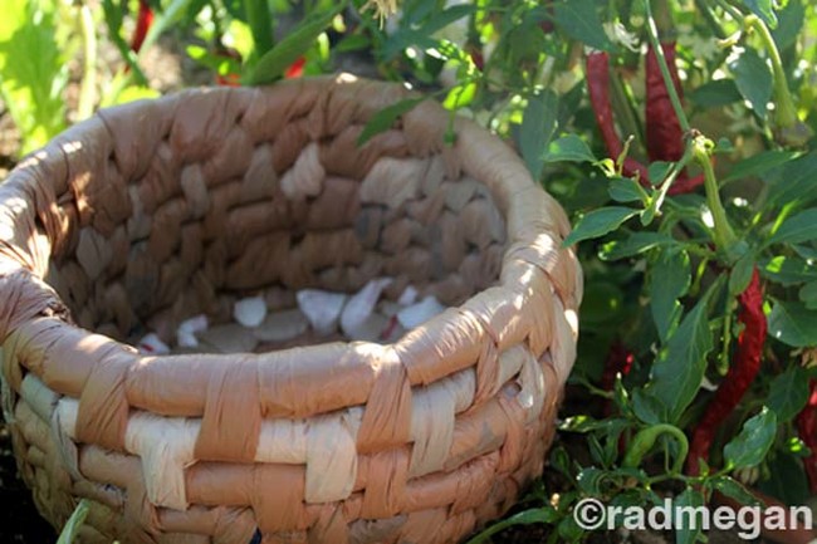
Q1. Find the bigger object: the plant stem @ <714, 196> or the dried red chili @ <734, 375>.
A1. dried red chili

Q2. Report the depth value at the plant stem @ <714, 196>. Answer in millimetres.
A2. 956

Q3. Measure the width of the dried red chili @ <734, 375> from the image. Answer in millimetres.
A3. 13

